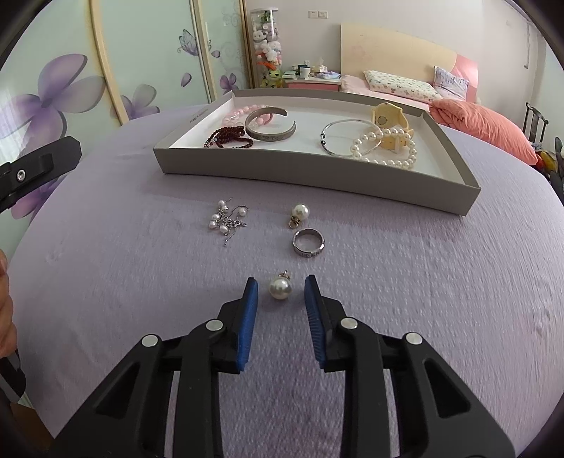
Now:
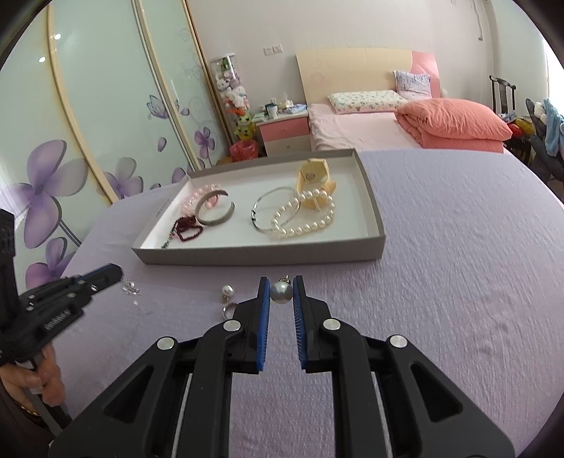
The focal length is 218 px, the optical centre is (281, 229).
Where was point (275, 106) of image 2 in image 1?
[308, 68]
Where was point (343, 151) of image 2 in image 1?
[412, 110]
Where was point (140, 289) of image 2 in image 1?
[155, 203]
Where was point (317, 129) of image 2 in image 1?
hidden
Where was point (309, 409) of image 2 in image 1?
hidden
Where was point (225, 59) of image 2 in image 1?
[267, 12]
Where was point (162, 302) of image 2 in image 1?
[188, 220]
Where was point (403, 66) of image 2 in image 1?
[445, 64]
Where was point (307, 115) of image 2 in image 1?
[339, 84]
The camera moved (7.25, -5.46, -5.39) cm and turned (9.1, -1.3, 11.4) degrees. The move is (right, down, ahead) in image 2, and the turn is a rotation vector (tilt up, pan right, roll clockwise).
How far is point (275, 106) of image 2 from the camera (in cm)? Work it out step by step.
Same point in image 1: (308, 68)
Lens distortion: too large to triangulate
Depth by eye ≈ 178.4 cm
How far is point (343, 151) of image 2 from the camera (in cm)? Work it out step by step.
Same point in image 1: (412, 110)
Lens distortion: too large to triangulate
Depth by eye ≈ 33.6 cm
